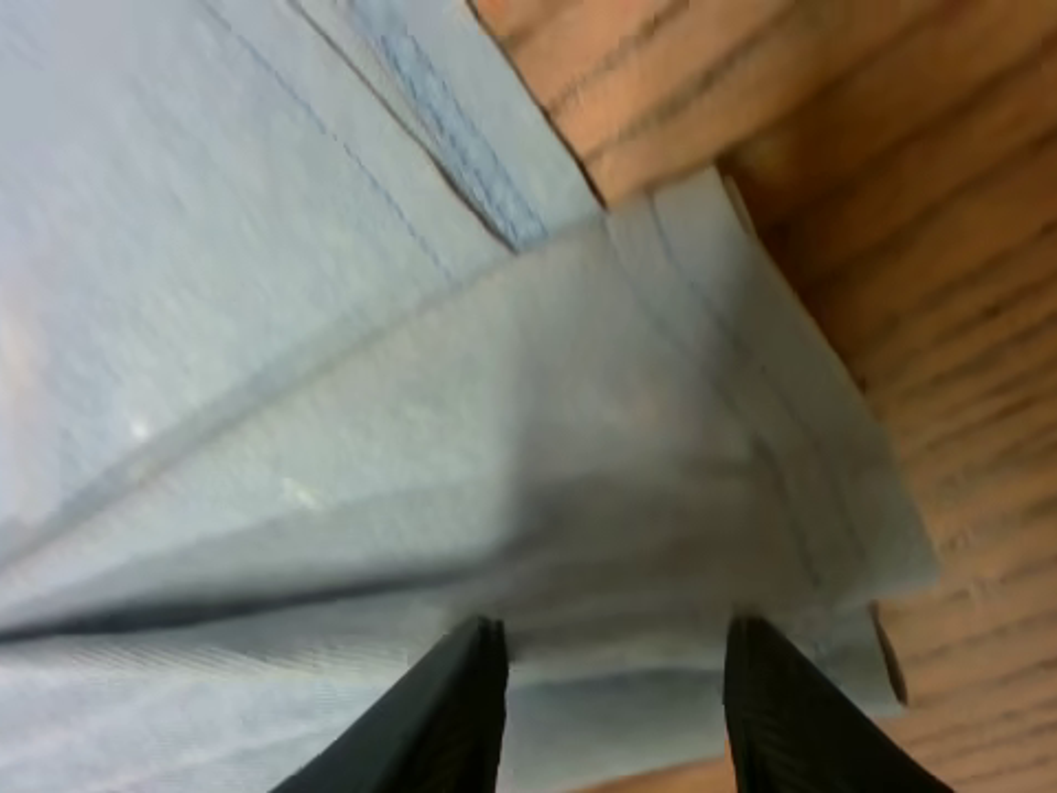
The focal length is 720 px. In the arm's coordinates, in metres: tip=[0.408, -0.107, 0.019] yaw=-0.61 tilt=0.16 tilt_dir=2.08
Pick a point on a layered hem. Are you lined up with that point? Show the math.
Layered hem: pixel (663, 441)
Going straight down, the gripper lands at: (634, 550)
Offset right in the picture ≈ 0.005 m
Offset up in the picture ≈ 0.021 m
Picture right, in the arm's axes = (cos(yaw), sin(yaw)) = (cos(-0.61), sin(-0.61)) = (0.820, -0.573)
Picture up, in the arm's axes = (-sin(yaw), cos(yaw)) = (0.573, 0.820)
Move = offset right × picture right + offset up × picture up = 0.005 × (0.820, -0.573) + 0.021 × (0.573, 0.820) = (0.016, 0.014) m
Goal = tip + move = (0.408, -0.107) + (0.016, 0.014) = (0.424, -0.093) m
Distance to move = √(0.016² + 0.014²) = 0.021 m
Lined up (within 0.02 m)? 0.021 ≥ 0.02, so no
